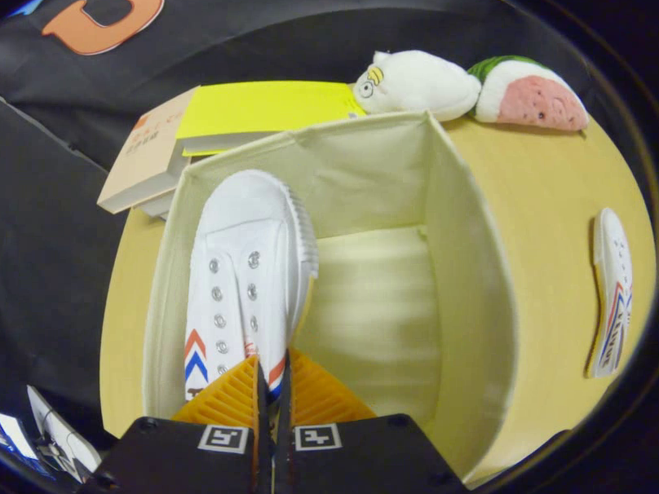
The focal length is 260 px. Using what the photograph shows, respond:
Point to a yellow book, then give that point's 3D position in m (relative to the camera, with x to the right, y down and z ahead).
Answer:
[258, 109], at (-0.086, -0.219, 0.306)

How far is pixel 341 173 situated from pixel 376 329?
172 millimetres

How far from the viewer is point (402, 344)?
238 mm

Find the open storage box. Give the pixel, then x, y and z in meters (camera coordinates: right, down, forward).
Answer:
(471,276), at (0.094, 0.021, 0.153)

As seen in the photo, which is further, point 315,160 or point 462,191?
point 315,160

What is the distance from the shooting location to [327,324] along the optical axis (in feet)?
0.86

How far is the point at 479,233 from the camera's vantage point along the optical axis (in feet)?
0.43

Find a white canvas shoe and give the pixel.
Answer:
[245,276]

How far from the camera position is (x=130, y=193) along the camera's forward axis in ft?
0.98

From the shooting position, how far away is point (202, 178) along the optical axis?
0.20 metres

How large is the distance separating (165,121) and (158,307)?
16.12 inches

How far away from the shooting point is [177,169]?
0.29 m

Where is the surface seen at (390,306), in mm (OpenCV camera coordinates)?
(64, 69, 258)

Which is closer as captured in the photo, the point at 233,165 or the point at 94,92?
the point at 233,165

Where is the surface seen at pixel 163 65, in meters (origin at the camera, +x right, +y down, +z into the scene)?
(-0.321, -0.462, 0.340)

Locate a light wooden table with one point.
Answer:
(551, 196)

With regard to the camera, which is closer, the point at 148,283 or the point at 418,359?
the point at 418,359

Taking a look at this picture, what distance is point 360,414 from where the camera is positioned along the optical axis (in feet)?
0.25

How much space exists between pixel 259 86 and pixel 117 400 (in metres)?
0.65

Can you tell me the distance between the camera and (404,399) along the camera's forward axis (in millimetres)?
209

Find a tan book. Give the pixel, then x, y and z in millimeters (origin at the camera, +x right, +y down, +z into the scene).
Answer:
(144,165), at (-264, -143, 299)

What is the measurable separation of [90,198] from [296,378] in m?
0.84
